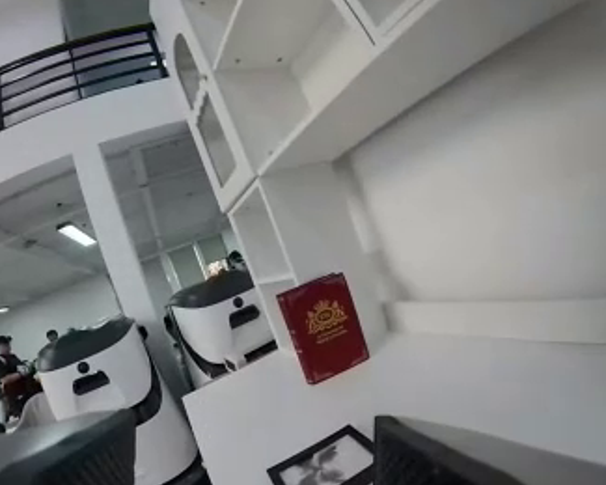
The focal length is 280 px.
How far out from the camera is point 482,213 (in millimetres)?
554

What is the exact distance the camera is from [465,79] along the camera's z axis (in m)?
0.49

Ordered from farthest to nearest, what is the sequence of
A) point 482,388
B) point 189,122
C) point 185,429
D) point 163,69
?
1. point 163,69
2. point 185,429
3. point 189,122
4. point 482,388

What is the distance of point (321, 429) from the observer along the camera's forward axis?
420 millimetres

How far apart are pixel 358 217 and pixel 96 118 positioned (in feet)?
7.02

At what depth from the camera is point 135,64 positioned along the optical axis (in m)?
2.18

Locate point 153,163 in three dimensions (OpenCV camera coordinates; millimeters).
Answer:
(-1517, -869, 2657)

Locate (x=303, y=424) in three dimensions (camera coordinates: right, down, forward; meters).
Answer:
(0.010, 0.327, 0.449)

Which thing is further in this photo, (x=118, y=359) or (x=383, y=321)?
(x=118, y=359)

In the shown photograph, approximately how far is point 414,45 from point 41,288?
16.861 ft

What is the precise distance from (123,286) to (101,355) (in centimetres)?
84.3

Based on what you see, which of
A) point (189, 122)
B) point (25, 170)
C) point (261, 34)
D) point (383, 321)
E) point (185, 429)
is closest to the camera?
point (261, 34)

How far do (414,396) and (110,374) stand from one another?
116.5cm

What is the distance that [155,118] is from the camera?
197.6cm

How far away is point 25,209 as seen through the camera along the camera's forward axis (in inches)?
84.41

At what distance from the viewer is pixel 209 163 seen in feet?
2.85

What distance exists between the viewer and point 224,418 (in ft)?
1.76

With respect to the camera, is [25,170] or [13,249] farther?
[13,249]

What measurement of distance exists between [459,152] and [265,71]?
0.55 m

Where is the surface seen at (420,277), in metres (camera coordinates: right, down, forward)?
(0.314, 0.086, 0.738)

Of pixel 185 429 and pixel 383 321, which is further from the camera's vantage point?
pixel 185 429

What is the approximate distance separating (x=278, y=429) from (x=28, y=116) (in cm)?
300.4

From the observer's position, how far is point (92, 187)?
168.6cm
